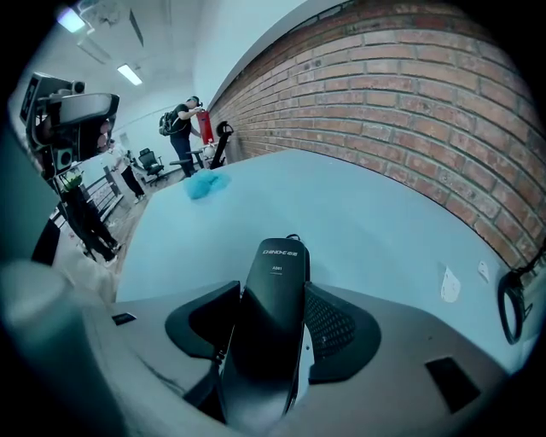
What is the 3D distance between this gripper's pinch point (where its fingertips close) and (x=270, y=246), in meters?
0.030

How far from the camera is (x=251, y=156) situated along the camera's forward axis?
1.402 metres

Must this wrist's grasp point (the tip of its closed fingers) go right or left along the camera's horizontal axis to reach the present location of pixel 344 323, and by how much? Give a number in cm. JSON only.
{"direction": "right", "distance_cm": 4.2}

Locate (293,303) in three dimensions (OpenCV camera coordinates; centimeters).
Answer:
(1.5, 6.3, 8.5)

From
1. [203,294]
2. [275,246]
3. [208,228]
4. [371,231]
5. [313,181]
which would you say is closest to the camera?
[203,294]

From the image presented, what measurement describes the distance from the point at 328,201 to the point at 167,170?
4.534 m

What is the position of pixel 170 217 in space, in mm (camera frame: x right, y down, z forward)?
(-283, -3, 300)

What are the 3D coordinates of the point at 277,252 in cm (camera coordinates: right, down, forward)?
(0.4, 2.8, 10.5)

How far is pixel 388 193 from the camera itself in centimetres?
30.0

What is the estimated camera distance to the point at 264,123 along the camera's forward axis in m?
0.895

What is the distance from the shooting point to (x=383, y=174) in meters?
0.384

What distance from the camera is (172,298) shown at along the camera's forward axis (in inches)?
2.16

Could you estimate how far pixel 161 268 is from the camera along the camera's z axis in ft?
0.605

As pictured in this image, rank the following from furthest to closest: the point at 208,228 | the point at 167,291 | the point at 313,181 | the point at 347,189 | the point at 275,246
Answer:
the point at 313,181
the point at 347,189
the point at 208,228
the point at 167,291
the point at 275,246

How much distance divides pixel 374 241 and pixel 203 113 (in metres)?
2.531

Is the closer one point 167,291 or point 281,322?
point 281,322

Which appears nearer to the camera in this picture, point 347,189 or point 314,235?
point 314,235

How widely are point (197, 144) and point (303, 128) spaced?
3.355 meters

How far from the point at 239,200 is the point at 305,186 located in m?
0.190

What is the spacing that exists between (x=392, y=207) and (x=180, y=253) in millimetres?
480

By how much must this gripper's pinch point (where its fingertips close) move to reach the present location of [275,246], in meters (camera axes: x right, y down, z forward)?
(0.009, -0.030, 0.001)

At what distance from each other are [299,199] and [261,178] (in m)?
0.179

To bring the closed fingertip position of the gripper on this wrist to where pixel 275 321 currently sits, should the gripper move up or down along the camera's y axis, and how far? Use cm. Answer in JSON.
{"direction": "down", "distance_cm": 2.0}

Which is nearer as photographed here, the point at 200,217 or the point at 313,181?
the point at 200,217

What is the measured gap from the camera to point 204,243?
226mm

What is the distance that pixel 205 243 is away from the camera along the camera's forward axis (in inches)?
8.89

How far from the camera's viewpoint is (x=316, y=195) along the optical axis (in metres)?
0.316
